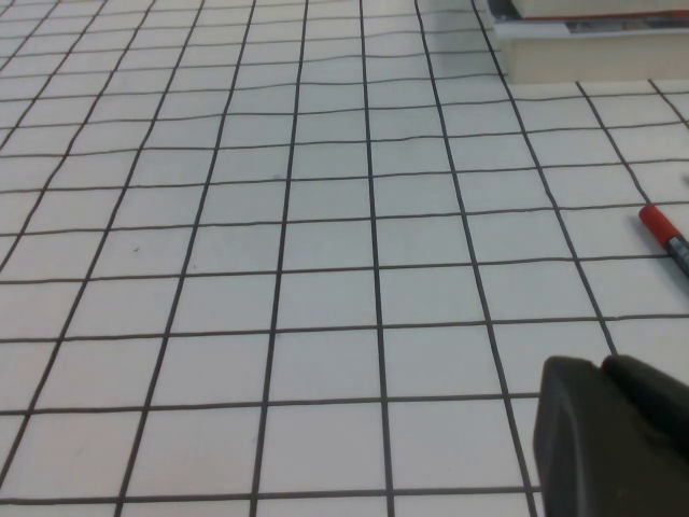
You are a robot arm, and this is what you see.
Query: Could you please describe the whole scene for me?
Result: The photo looks across a white surface marked with a grid of black lines, most of which is empty. A pale, box-like stack sits at the top right, and a dark object with a red end lies near the right edge. A dark, blurry shape, probably part of the gripper, fills the bottom right corner.
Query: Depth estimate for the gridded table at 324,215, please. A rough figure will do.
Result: Around 39 cm.
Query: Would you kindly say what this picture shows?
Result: It shows a mostly empty white surface with a black grid, with a few items along the right side and a dark shape in the lower right corner.
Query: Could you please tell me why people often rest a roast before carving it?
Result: Resting helps the meat hold on to more of its juices when it is cut.
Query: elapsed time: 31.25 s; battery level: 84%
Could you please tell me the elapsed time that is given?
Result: 31.25 s
